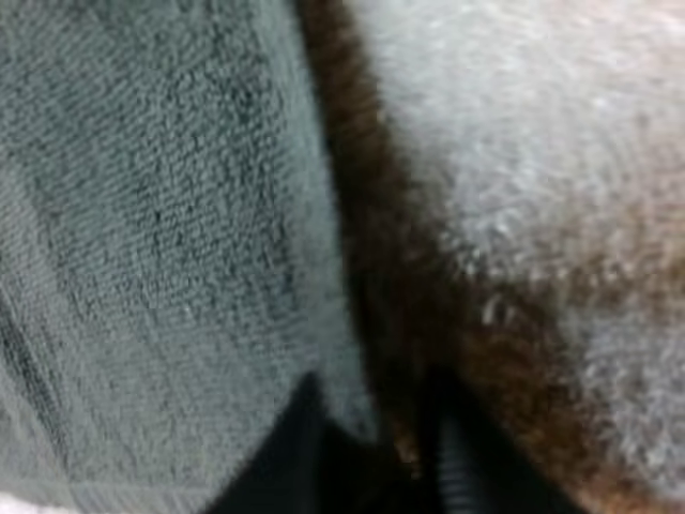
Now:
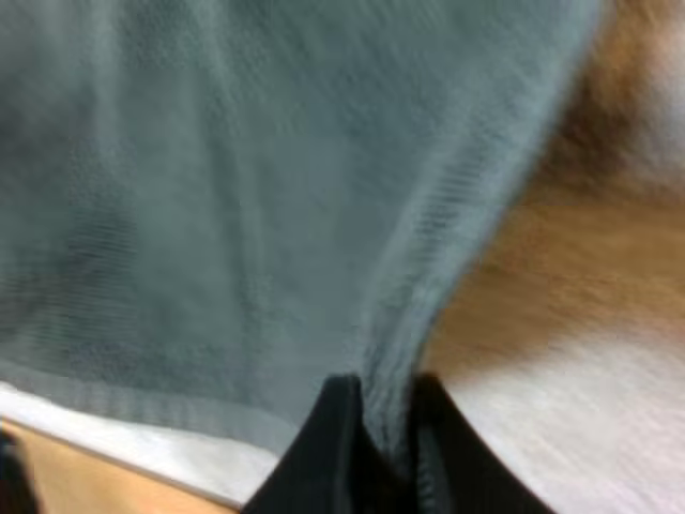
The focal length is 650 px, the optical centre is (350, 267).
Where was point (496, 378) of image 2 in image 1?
out of view
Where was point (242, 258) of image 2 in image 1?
out of view
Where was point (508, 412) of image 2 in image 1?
out of view
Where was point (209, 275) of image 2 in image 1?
out of view
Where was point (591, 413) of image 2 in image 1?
out of view
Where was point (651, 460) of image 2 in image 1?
out of view
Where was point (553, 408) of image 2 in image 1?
out of view
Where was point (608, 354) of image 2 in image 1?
out of view
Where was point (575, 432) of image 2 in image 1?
out of view
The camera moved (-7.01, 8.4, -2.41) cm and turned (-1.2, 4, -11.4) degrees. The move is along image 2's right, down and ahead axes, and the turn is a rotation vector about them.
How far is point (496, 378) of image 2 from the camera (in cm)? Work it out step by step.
In image 1: out of view, so can't triangulate
Depth ≈ 20.6 cm
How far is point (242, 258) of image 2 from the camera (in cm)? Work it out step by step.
In image 1: out of view, so can't triangulate
Depth ≈ 18.2 cm
